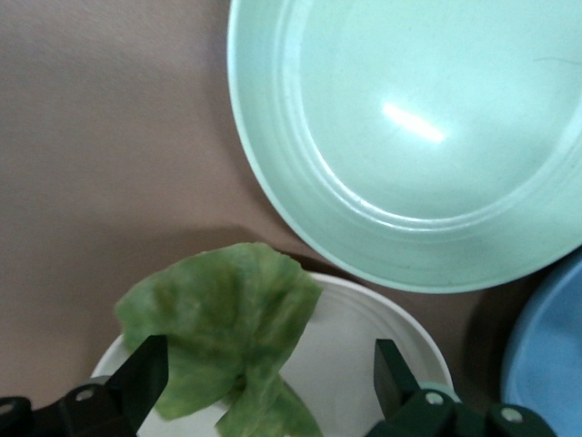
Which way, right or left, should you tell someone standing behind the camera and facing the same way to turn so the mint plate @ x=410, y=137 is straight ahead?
right
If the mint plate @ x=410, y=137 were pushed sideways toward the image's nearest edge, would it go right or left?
right
